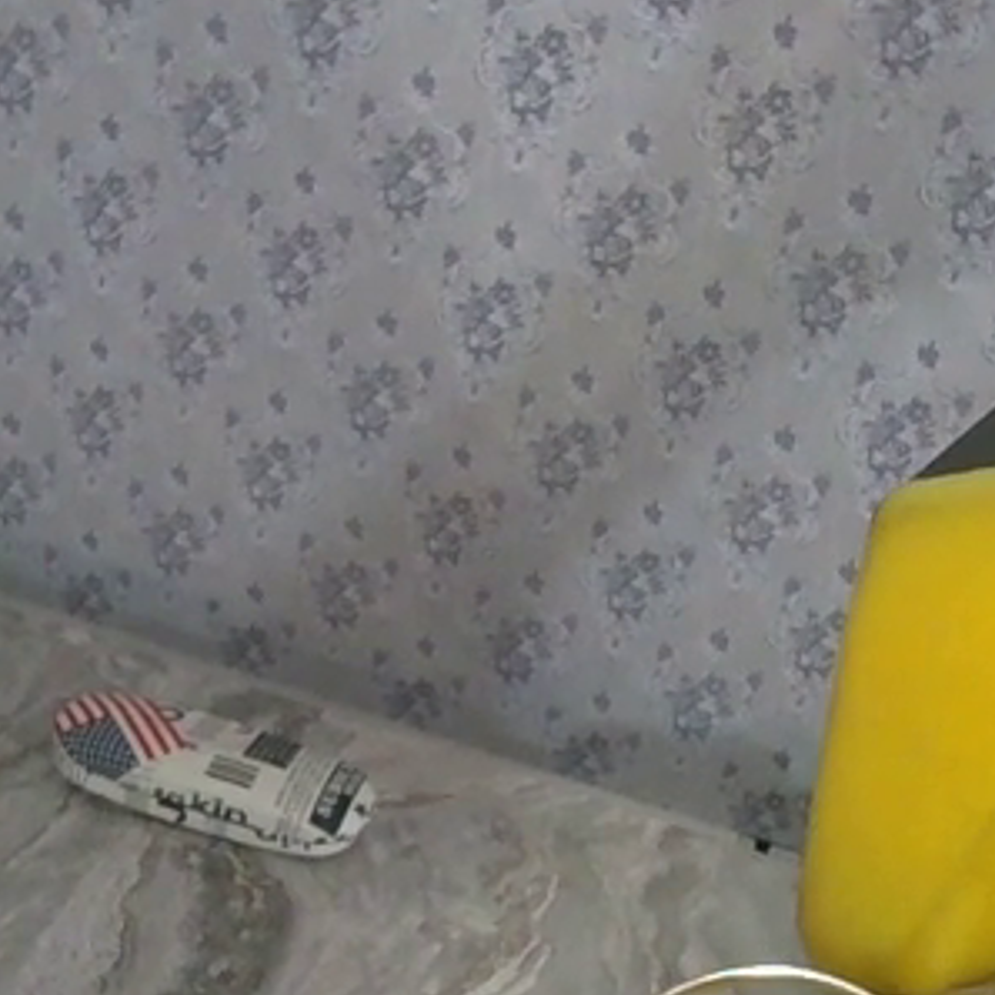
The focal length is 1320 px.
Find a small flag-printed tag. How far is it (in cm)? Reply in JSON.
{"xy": [185, 766], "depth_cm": 64.1}
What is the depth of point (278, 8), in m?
0.676
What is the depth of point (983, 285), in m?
0.660
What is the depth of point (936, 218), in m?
0.651
